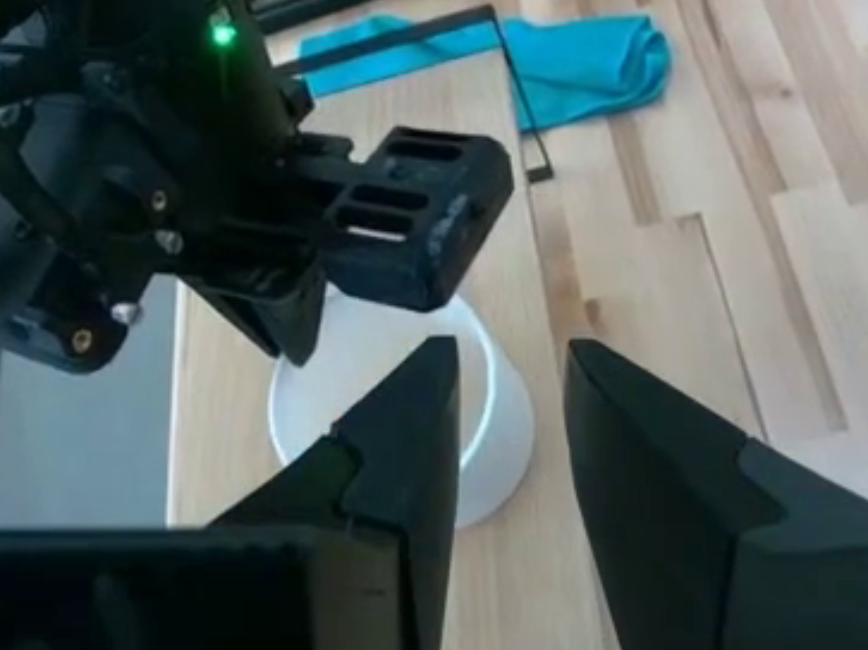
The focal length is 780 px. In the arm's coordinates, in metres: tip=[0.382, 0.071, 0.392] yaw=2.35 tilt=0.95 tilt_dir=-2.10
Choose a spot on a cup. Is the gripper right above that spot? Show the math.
Cup: pixel (369, 333)
Where the gripper would land: (702, 620)
Gap right in the image ≈ -0.096 m
Gap up in the image ≈ 0.086 m
Image right, in the arm's axes = (cos(yaw), sin(yaw)) = (cos(2.35), sin(2.35)) = (-0.703, 0.711)
Image up, in the arm's axes = (-sin(yaw), cos(yaw)) = (-0.711, -0.703)
Move = gap right × image right + gap up × image up = -0.096 × (-0.703, 0.711) + 0.086 × (-0.711, -0.703) = (0.006, -0.129) m
New position = tip + move = (0.382, 0.071) + (0.006, -0.129) = (0.388, -0.058) m
Distance to move = √(0.006² + (-0.129)²) = 0.129 m
Lined up (within 0.02 m)? 0.129 ≥ 0.02, so no
